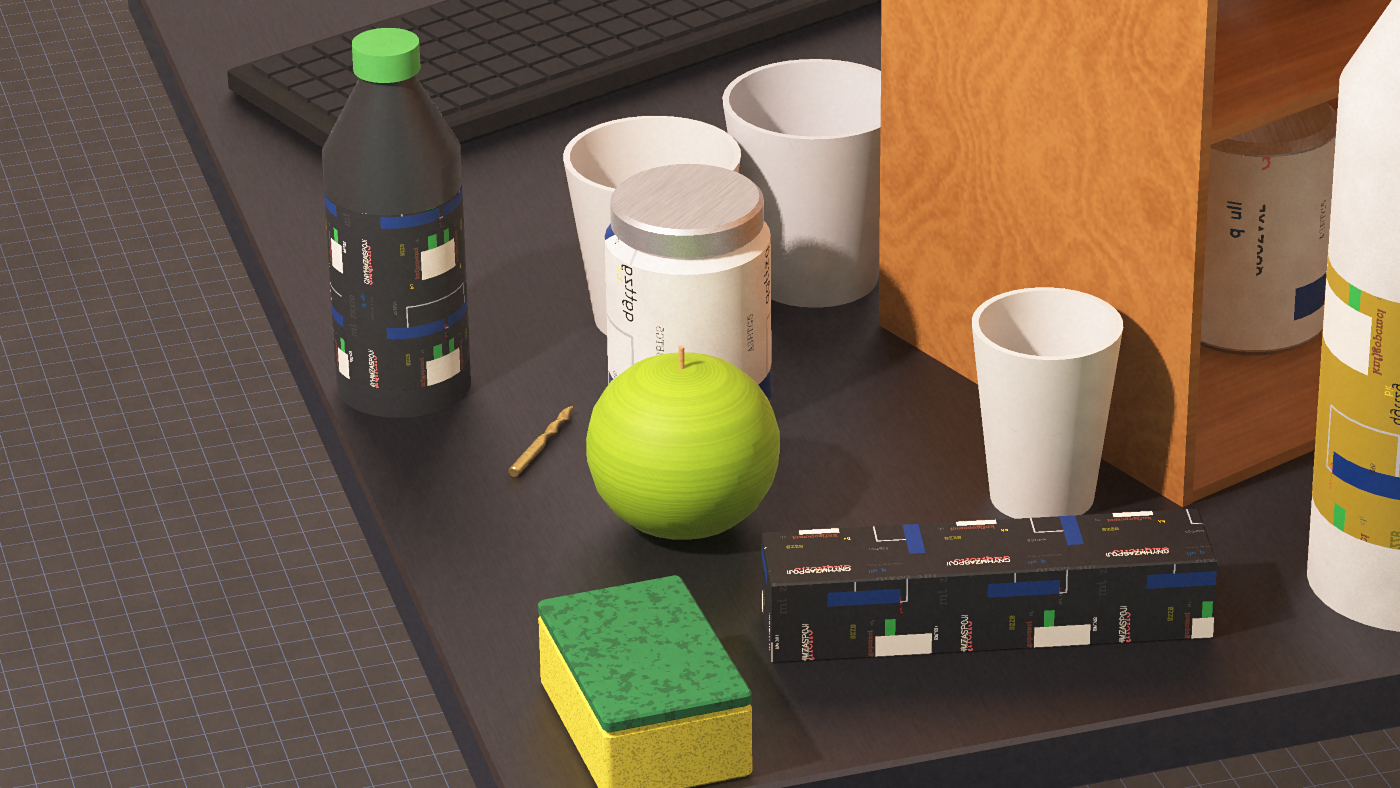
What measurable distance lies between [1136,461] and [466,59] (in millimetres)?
519

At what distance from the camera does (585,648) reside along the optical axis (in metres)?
1.733

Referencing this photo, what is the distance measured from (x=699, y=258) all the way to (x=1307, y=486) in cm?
28.8

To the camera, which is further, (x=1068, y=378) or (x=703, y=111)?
(x=703, y=111)

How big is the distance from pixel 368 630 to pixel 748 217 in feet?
4.100

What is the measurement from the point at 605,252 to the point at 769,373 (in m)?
0.096

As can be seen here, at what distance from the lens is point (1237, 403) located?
1968 mm

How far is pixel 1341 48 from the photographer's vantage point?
6.182 ft

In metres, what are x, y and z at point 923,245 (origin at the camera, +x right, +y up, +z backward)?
(0.104, 0.069, -1.999)

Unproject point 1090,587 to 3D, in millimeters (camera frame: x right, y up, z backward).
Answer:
(162, -80, -1790)

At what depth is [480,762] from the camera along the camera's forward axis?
1.751m

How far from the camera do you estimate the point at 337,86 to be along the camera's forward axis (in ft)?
7.370

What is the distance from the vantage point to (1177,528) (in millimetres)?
1810

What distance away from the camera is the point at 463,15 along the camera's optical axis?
7.616ft

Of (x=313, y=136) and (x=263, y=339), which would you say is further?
(x=263, y=339)

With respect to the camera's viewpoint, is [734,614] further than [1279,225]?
No

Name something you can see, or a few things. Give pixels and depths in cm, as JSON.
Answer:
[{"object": "can", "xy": [1269, 234], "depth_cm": 197.1}, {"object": "bottle", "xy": [395, 238], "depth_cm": 193.2}]

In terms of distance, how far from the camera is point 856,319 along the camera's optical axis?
2.054 m
